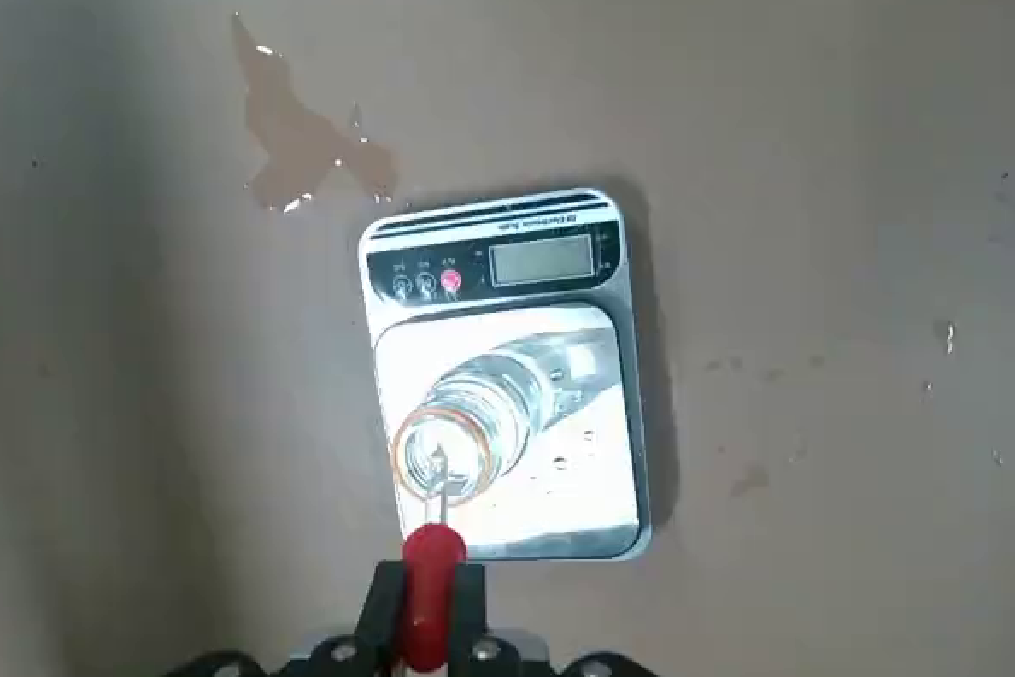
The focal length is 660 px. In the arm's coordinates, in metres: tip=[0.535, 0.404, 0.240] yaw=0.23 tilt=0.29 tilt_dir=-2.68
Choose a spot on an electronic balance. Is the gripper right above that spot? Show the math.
Electronic balance: at (499, 318)
Where the gripper would land: (561, 399)
Offset right in the image ≈ -0.034 m
Offset up in the image ≈ 0.041 m
Image right, in the arm's axes = (cos(yaw), sin(yaw)) = (cos(0.23), sin(0.23)) = (0.974, 0.228)
Image up, in the arm's axes = (-sin(yaw), cos(yaw)) = (-0.228, 0.974)
Move = offset right · image right + offset up · image up = -0.034 · (0.974, 0.228) + 0.041 · (-0.228, 0.974) = (-0.042, 0.032) m
New position = tip + move = (0.535, 0.404) + (-0.042, 0.032) = (0.493, 0.436) m
Length of the move = √((-0.042)² + 0.032²) = 0.053 m
Lined up (within 0.02 m)? 0.053 ≥ 0.02, so no
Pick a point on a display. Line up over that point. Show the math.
Display: at (554, 259)
Where the gripper would land: (561, 399)
Offset right in the image ≈ -0.006 m
Offset up in the image ≈ 0.072 m
Image right, in the arm's axes = (cos(yaw), sin(yaw)) = (cos(0.23), sin(0.23)) = (0.974, 0.228)
Image up, in the arm's axes = (-sin(yaw), cos(yaw)) = (-0.228, 0.974)
Move = offset right · image right + offset up · image up = -0.006 · (0.974, 0.228) + 0.072 · (-0.228, 0.974) = (-0.022, 0.069) m
New position = tip + move = (0.535, 0.404) + (-0.022, 0.069) = (0.513, 0.473) m
Length of the move = √((-0.022)² + 0.069²) = 0.072 m
Lined up to begin with (within 0.02 m)? 0.072 ≥ 0.02, so no
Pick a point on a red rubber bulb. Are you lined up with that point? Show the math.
Red rubber bulb: at (436, 547)
Where the gripper would land: (561, 399)
Offset right in the image ≈ 0.001 m
Offset up in the image ≈ 0.011 m (measured in the arm's xy plane; from this camera angle, the point appears below the landing spot)
Image right, in the arm's axes = (cos(yaw), sin(yaw)) = (cos(0.23), sin(0.23)) = (0.974, 0.228)
Image up, in the arm's axes = (-sin(yaw), cos(yaw)) = (-0.228, 0.974)
Move = offset right · image right + offset up · image up = 0.001 · (0.974, 0.228) + 0.011 · (-0.228, 0.974) = (-0.002, 0.011) m
New position = tip + move = (0.535, 0.404) + (-0.002, 0.011) = (0.533, 0.415) m
Length of the move = √((-0.002)² + 0.011²) = 0.011 m
Lined up (within 0.02 m)? 0.011 < 0.02, so yes
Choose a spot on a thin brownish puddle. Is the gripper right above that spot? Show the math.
Thin brownish puddle: at (303, 142)
Where the gripper would land: (561, 399)
Offset right in the image ≈ -0.160 m
Offset up in the image ≈ 0.141 m
Image right, in the arm's axes = (cos(yaw), sin(yaw)) = (cos(0.23), sin(0.23)) = (0.974, 0.228)
Image up, in the arm's axes = (-sin(yaw), cos(yaw)) = (-0.228, 0.974)
Move = offset right · image right + offset up · image up = -0.160 · (0.974, 0.228) + 0.141 · (-0.228, 0.974) = (-0.188, 0.101) m
New position = tip + move = (0.535, 0.404) + (-0.188, 0.101) = (0.347, 0.505) m
Length of the move = √((-0.188)² + 0.101²) = 0.213 m
Lined up (within 0.02 m)? 0.213 ≥ 0.02, so no
